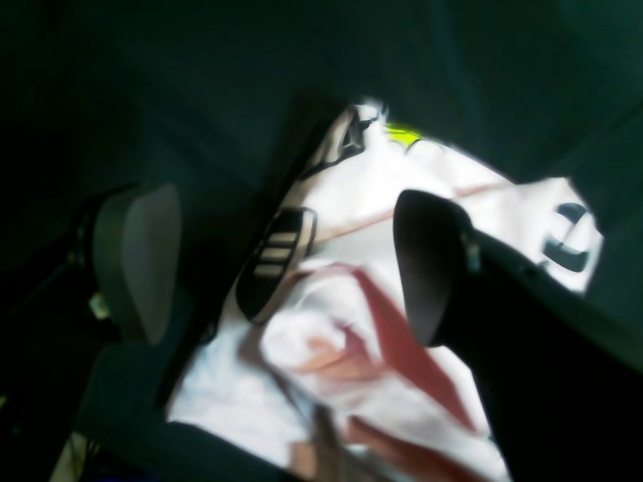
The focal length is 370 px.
Operator: Find the depth of the spot at pixel (43, 117). (Unit: mm) A rough figure will do.
Robot: The estimated depth of the spot at pixel (43, 117) from the camera is 179 millimetres.
Operator: Measure the straight-line distance from the spot at pixel (56, 207) to the spot at pixel (640, 149). (Unit: mm) A rough figure will do.
Robot: As the crow flies, the spot at pixel (56, 207) to the spot at pixel (640, 149) is 436 millimetres.
Operator: In this image, is the spot at pixel (56, 207) over 400 millimetres away from the camera?
Robot: no
Operator: Which one is closer to the lens, the spot at pixel (432, 80) or the spot at pixel (380, 197), in this image?
Robot: In the comparison between the spot at pixel (432, 80) and the spot at pixel (380, 197), the closer to the camera is the spot at pixel (380, 197).
Operator: Distance of the spot at pixel (249, 310) from the lens? (Unit: mm) A rough figure will do.
Robot: The camera is separated from the spot at pixel (249, 310) by 194 millimetres.
Operator: the camera and the spot at pixel (283, 33) less than 95 millimetres apart?
Robot: no
